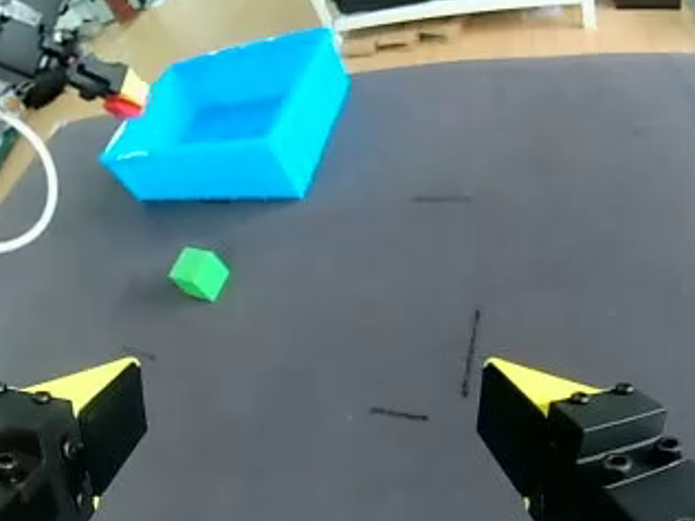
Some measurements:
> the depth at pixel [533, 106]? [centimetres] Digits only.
36.6
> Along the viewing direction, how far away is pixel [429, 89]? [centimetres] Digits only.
42.6
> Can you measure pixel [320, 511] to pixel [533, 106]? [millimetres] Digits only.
351
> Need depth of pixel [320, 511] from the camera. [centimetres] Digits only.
24.6
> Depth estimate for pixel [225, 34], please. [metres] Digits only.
2.488
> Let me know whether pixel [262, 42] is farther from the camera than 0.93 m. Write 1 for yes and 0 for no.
0
